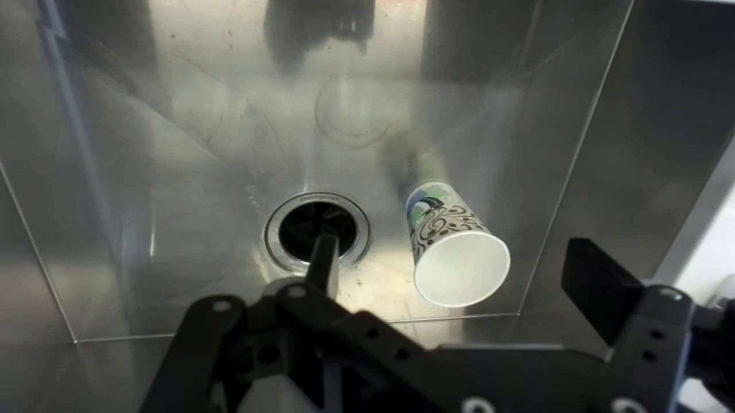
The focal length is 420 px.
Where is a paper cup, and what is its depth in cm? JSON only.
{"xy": [460, 254], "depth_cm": 37.3}
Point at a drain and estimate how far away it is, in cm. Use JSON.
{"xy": [314, 214], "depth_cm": 49.7}
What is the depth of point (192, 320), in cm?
10.1
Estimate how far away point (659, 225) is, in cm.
35.9
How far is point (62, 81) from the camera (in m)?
0.348
